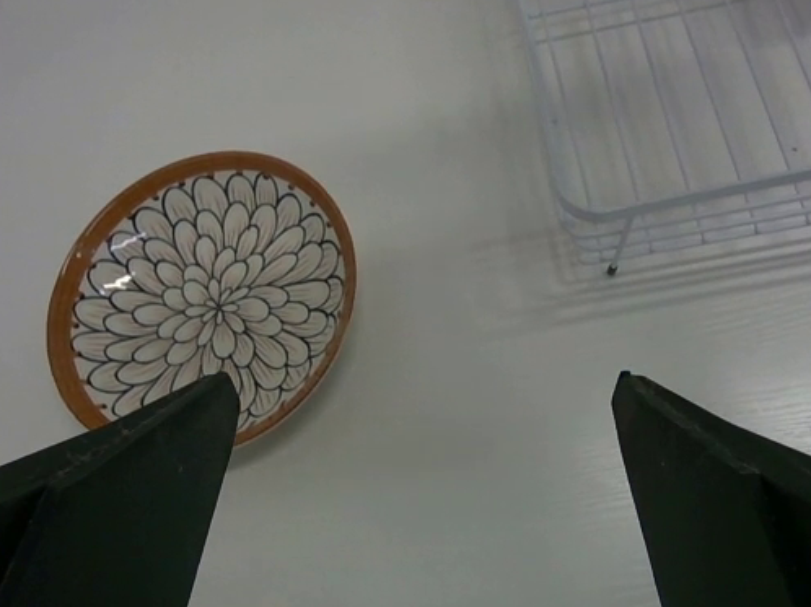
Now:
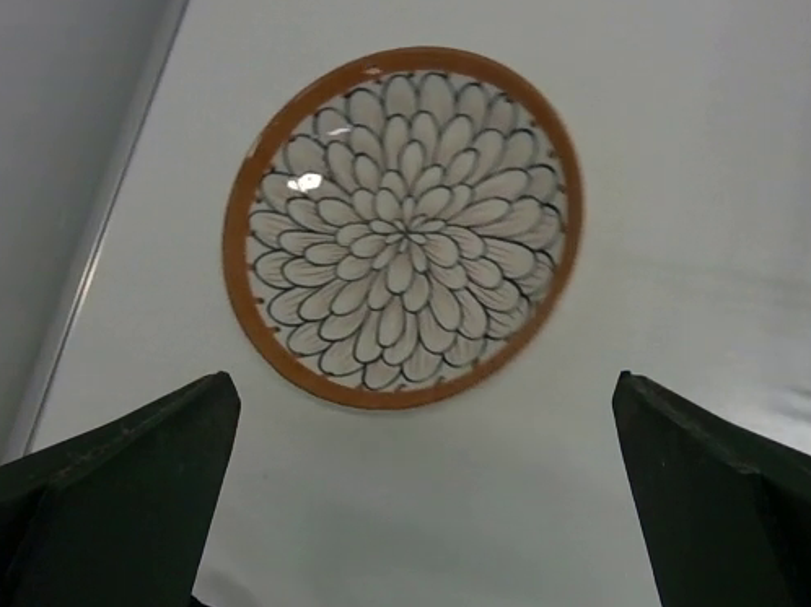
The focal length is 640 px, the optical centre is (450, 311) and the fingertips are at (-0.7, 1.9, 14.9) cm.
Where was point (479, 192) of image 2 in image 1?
[269, 255]
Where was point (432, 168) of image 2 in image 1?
[224, 251]
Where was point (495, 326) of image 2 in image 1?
[314, 346]
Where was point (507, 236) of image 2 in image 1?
[303, 279]
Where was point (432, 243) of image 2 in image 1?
[243, 307]
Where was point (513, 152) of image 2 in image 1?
[285, 215]
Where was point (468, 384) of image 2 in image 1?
[304, 395]
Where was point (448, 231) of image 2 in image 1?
[254, 293]
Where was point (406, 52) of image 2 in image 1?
[171, 168]
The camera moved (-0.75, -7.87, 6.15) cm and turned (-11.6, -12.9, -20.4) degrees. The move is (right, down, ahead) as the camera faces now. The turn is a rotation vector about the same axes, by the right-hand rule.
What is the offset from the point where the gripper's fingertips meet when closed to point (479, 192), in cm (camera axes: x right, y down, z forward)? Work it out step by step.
Match in image 1: (269, 255)
Lens distortion: small
With the camera's turn undone = (269, 255) rotated by (11.6, 12.9, 20.4) degrees = (464, 91)
Shift in y = 91 - 192 = -101 px
Pixels from centre = 91 - 311 = -220 px
Depth = (focal length * move down - pixels from centre * move ahead) / shift = (640 * (-7.87) - (-220) * 6.15) / (-101) = (-5036.8 - (-1353)) / (-101) = -3683.8 / (-101) = 36.5 cm
Right of the camera = (x - centre x) * depth / focal length = (479 - 450) * 36.5 / 640 = 1.7 cm
Down from the camera = (y - centre y) * depth / focal length = (192 - 311) * 36.5 / 640 = -6.8 cm
From the fingertips = (right, down, depth) - fingertips = (1.7, -6.8, 36.5) - (-0.7, 1.9, 14.9) = (2.4, -8.7, 21.6) cm
Between the fingers? no
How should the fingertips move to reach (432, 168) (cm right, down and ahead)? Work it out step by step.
Match in image 1: (224, 251)
Lens distortion: small
With the camera's turn undone = (224, 251) rotated by (11.6, 12.9, 20.4) degrees = (424, 73)
Shift in y = 73 - 168 = -95 px
Pixels from centre = 73 - 311 = -238 px
Depth = (focal length * move down - pixels from centre * move ahead) / shift = (640 * (-7.87) - (-238) * 6.15) / (-95) = (-5036.8 - (-1463.7)) / (-95) = -3573.1 / (-95) = 37.6 cm
Right of the camera = (x - centre x) * depth / focal length = (432 - 450) * 37.6 / 640 = -1.1 cm
Down from the camera = (y - centre y) * depth / focal length = (168 - 311) * 37.6 / 640 = -8.4 cm
From the fingertips = (right, down, depth) - fingertips = (-1.1, -8.4, 37.6) - (-0.7, 1.9, 14.9) = (-0.4, -10.3, 22.7) cm
Between the fingers? no
